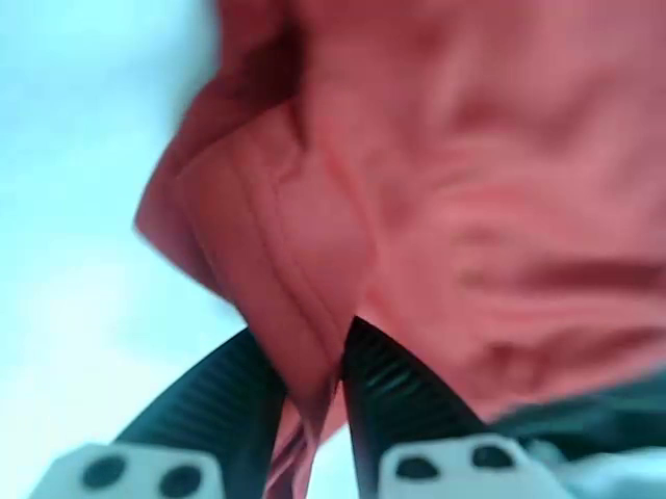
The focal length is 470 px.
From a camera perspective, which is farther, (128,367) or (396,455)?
(128,367)

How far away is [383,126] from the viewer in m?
0.133

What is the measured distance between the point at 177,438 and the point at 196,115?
0.260 feet

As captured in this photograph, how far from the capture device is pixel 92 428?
0.509 ft

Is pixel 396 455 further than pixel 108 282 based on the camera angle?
No

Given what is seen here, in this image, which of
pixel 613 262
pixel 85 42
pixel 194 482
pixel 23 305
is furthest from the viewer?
pixel 613 262

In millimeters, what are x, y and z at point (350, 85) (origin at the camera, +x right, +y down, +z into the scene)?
(2, -45, 127)

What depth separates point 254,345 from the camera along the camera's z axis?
0.368ft

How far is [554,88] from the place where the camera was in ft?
0.454

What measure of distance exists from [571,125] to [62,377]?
0.175 metres

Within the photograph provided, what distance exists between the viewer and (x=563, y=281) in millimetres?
160

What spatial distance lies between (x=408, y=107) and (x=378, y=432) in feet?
0.290

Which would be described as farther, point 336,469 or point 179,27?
point 336,469

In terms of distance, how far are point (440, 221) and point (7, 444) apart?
0.515ft

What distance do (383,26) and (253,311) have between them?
0.267ft

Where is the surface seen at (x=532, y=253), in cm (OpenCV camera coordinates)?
(6.3, 0.1, 15.6)

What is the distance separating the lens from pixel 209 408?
90mm

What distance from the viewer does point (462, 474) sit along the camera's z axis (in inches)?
2.83

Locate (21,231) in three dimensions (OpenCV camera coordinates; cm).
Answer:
(-8.9, -0.5, 12.9)

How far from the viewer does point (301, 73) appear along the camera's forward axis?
4.85 inches

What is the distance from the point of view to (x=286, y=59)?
4.80 inches

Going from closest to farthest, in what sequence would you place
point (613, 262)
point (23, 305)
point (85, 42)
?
point (85, 42), point (23, 305), point (613, 262)

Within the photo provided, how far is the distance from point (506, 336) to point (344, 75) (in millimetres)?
105
